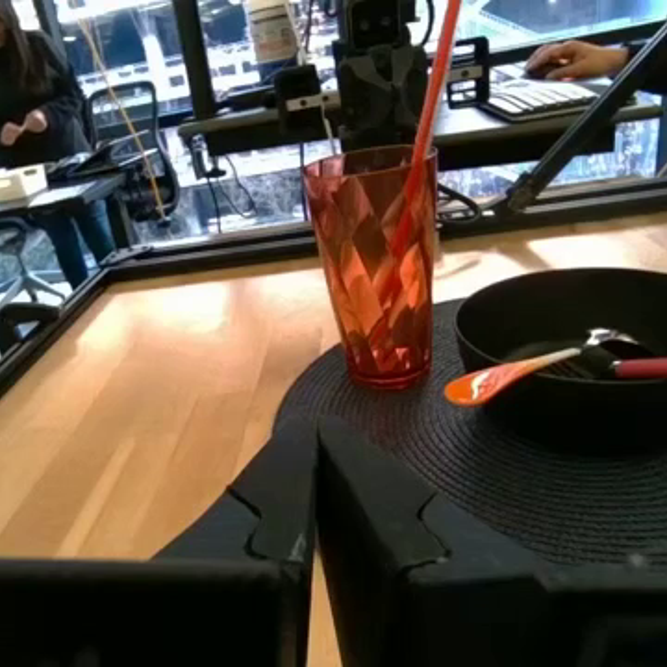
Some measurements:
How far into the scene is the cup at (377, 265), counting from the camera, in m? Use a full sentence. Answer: Along the camera's viewing axis, the cup at (377, 265) is 0.412 m out.
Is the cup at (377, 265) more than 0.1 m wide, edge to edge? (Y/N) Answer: N
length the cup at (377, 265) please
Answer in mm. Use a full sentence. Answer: The true length of the cup at (377, 265), not its pixel size, is 179 mm.
